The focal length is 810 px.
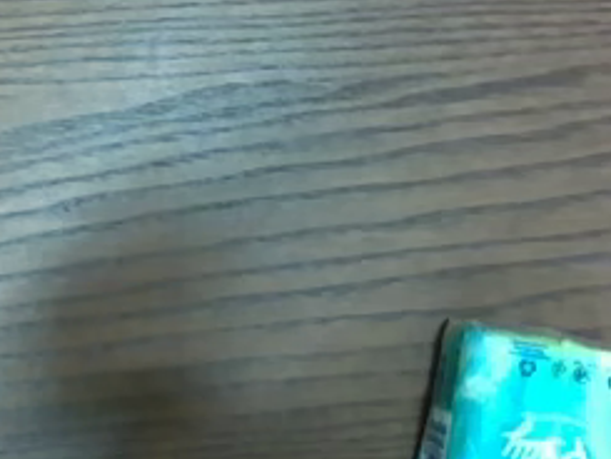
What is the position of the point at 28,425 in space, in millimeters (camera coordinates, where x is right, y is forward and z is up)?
(-86, 242, -62)

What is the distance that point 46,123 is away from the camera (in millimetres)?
242

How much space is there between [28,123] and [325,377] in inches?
4.80

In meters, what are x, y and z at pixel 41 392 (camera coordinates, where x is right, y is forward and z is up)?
(-0.082, 0.243, -0.052)

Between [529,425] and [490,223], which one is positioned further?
[490,223]

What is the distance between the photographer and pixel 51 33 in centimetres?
24.2

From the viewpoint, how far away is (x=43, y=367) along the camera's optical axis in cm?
24.3

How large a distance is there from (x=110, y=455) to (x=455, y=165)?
14.0 centimetres

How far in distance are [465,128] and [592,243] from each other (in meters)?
0.053

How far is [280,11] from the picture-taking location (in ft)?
0.837

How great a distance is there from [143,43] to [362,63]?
0.068 meters

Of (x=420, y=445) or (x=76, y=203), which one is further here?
(x=420, y=445)

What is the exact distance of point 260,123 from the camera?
25.5 cm

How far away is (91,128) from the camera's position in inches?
9.63

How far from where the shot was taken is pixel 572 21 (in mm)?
272

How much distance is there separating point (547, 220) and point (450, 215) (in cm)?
3.0

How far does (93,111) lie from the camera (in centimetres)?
24.5

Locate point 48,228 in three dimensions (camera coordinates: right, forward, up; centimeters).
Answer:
(-8.0, 24.3, 0.1)

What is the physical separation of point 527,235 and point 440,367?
0.049 m

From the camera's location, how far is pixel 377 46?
261 mm
